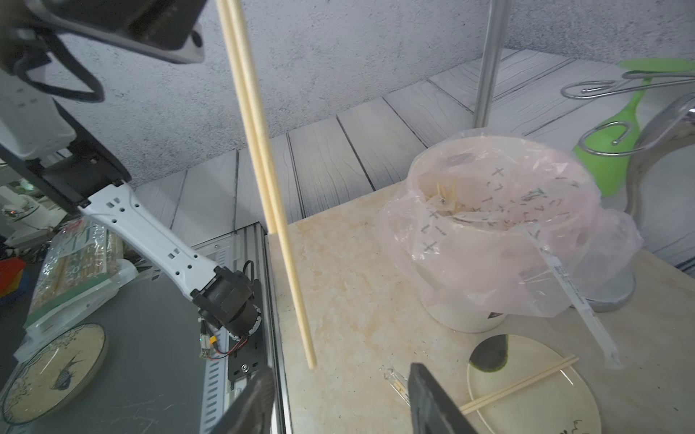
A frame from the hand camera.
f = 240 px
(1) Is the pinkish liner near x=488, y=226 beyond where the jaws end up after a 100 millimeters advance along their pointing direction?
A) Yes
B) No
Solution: A
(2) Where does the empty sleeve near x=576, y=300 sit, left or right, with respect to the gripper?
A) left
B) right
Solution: B
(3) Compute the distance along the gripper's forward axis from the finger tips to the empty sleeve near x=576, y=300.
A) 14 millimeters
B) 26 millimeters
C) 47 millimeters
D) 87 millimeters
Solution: D
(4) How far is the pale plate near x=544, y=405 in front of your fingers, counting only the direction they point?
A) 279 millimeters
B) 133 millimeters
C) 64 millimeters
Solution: B
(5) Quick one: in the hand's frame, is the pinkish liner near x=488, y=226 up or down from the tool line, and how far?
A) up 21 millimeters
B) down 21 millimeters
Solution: B
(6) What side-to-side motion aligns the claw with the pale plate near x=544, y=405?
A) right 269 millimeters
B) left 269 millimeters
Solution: A
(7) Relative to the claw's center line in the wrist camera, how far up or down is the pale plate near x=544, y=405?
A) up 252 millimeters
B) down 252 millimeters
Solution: B
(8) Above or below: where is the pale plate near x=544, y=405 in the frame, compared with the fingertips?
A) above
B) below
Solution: B
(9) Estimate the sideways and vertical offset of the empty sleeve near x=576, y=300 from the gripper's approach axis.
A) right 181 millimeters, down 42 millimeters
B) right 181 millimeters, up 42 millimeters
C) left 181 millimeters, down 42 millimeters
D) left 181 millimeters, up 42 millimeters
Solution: A
